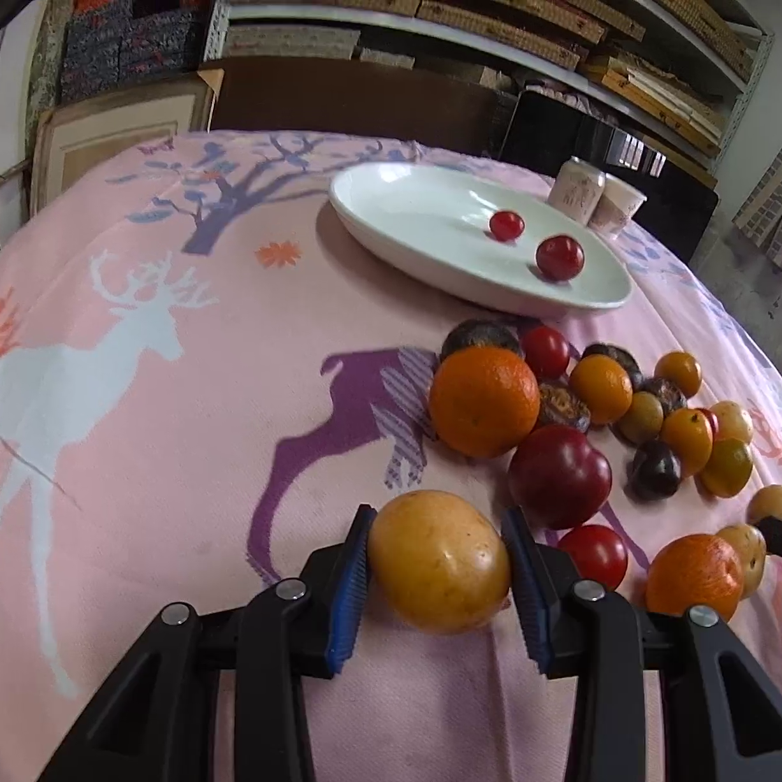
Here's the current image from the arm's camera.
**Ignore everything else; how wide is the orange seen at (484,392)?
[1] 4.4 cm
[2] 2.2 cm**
1

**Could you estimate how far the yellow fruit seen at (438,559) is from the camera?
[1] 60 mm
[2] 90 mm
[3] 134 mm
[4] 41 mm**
2

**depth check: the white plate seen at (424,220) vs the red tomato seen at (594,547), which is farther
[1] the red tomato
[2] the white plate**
2

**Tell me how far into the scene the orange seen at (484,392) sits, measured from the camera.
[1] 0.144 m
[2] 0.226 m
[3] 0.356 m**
1

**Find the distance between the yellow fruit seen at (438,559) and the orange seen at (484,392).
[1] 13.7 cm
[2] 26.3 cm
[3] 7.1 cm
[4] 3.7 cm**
3

